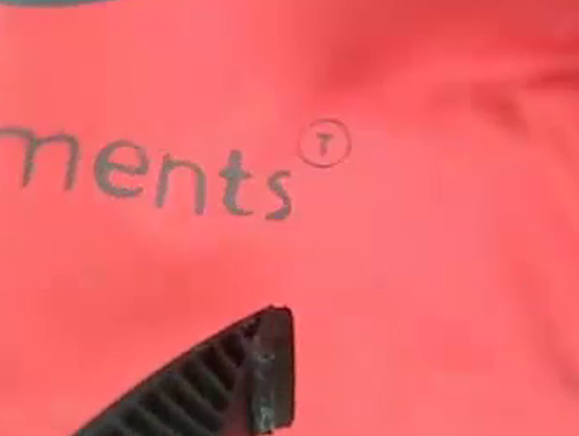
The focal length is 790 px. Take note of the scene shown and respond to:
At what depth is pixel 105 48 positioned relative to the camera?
0.603 ft

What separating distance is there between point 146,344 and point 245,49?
75mm

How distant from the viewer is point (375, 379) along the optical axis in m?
0.198

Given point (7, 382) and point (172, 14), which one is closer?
point (172, 14)

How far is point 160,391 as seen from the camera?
4.27 inches

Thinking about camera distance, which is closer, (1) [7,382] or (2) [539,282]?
(2) [539,282]

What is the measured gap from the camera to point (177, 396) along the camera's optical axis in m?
0.110

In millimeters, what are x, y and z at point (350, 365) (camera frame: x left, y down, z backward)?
(-15, 37, -198)

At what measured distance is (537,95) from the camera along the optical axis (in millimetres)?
167

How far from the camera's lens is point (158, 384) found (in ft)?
0.361

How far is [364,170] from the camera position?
0.181 m

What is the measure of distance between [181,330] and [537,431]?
0.093 metres

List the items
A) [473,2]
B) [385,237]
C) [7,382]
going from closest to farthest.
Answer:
1. [473,2]
2. [385,237]
3. [7,382]

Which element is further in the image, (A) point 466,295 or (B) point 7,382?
(B) point 7,382

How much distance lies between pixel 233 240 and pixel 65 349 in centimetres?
5.1

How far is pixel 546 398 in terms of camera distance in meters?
0.193

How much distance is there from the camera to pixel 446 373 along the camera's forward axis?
19.5 cm

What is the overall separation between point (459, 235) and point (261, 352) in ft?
0.256

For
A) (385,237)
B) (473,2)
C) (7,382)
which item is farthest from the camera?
(7,382)

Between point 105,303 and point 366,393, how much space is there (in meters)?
0.069

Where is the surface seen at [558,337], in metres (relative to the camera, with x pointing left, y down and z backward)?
(-0.065, 0.029, -0.187)

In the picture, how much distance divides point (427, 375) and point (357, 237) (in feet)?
0.132

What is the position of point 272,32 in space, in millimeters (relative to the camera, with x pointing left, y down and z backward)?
(4, -41, -174)
